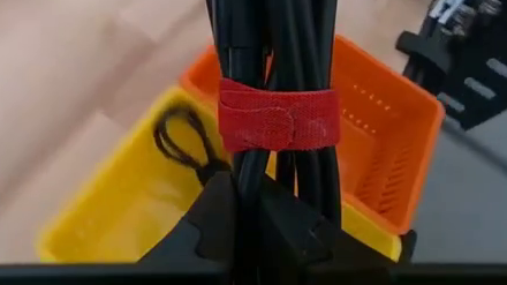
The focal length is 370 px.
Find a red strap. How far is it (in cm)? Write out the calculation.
Pixel: (278, 117)
Edge pixels: (217, 114), (339, 119)
Span in the image = sqrt((339 - 217)^2 + (119 - 114)^2) = 122 px
True span ≈ 3.0 cm
Depth = focal length * true span / span in the image = 370 * 3.0 / 122 = 9.1 cm
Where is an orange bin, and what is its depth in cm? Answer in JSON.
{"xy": [391, 135], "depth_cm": 28.6}
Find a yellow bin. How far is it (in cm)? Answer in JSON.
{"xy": [108, 205], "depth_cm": 21.0}
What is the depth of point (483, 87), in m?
0.56
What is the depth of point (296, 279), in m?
0.06
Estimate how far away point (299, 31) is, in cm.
8.6
